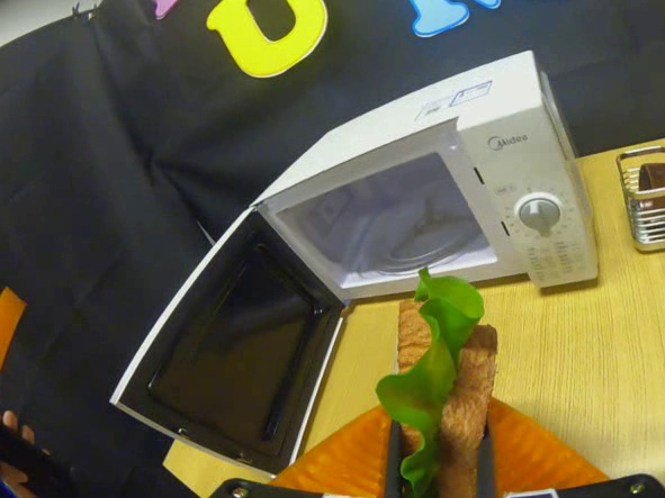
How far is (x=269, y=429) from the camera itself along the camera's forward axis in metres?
0.378

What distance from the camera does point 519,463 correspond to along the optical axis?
0.253 feet

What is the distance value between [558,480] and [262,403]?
38.2cm

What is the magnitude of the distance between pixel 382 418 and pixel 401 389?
0.020 metres

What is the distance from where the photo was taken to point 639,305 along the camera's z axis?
0.255 m

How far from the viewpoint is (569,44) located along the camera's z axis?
419mm

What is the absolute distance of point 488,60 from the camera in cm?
51.5

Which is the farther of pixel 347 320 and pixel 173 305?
pixel 347 320

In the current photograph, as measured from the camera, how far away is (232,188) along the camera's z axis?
0.986 metres

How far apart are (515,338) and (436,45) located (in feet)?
1.884

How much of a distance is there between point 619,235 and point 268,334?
46.4cm

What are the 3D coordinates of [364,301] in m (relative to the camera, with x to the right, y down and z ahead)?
(0.047, 0.092, 0.551)

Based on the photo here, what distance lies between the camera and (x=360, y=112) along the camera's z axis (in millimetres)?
703

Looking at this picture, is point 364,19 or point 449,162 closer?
point 449,162

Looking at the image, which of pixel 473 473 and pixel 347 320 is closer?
pixel 473 473

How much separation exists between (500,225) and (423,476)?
32.9 centimetres

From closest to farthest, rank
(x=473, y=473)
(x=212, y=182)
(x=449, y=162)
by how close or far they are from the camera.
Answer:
(x=473, y=473), (x=449, y=162), (x=212, y=182)

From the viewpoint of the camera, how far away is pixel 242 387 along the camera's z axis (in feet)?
1.247

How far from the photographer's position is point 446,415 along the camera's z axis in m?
0.108

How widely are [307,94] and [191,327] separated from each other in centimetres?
60.2

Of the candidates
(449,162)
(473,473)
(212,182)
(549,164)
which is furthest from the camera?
(212,182)

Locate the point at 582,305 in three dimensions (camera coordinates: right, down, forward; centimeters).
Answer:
(25.7, 6.9, 30.6)

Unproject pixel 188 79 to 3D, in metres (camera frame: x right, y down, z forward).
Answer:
(-0.425, -0.500, 0.825)
